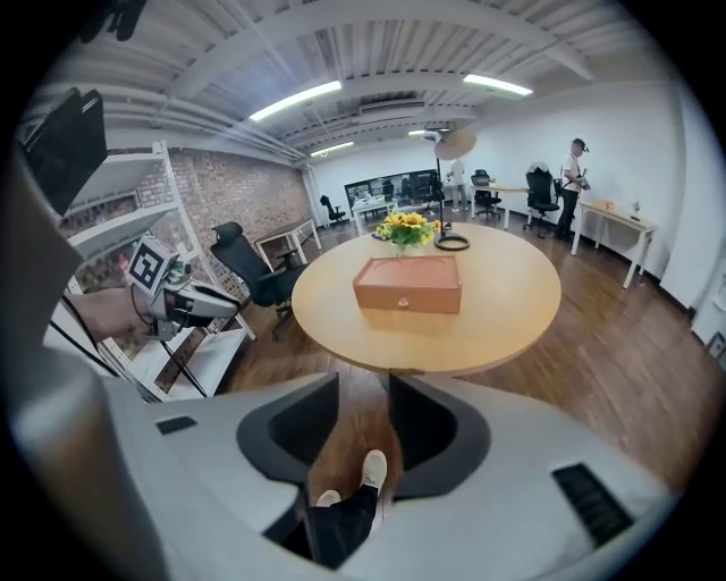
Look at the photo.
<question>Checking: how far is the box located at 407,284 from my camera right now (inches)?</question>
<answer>about 13.8 in</answer>
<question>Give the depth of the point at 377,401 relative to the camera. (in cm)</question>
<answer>about 86.1 cm</answer>
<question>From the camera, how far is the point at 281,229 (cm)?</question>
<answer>about 286.9 cm</answer>
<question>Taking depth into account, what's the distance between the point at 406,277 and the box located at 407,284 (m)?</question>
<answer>about 0.026 m</answer>
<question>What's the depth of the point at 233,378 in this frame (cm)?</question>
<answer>about 115.4 cm</answer>
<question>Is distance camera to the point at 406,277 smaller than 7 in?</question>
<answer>no</answer>
